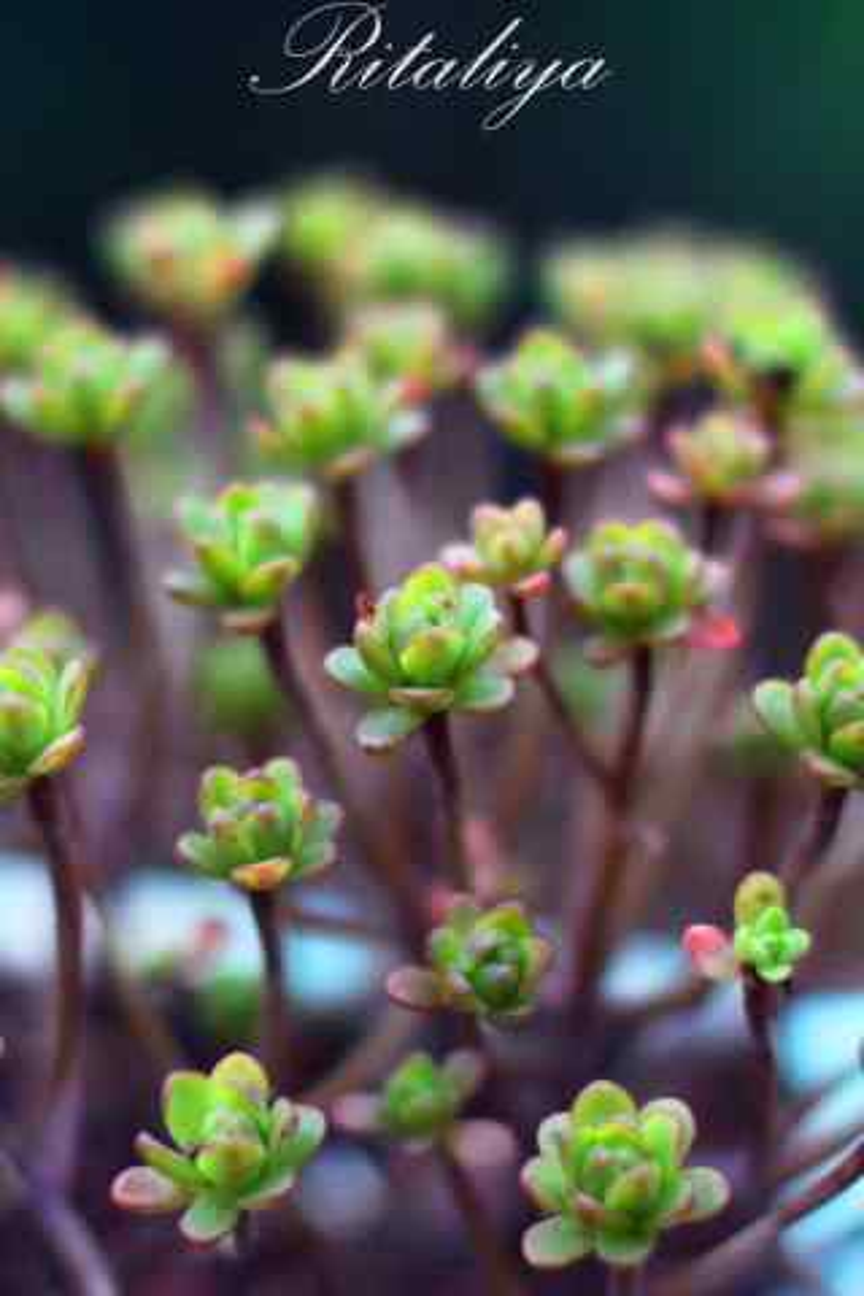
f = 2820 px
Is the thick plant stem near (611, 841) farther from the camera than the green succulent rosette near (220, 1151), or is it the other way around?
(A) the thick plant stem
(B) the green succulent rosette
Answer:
A
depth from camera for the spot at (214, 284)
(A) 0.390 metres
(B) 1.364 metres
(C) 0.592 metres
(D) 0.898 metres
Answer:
A
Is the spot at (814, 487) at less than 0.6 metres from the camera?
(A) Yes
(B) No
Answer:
A
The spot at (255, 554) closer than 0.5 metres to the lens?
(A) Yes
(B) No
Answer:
A
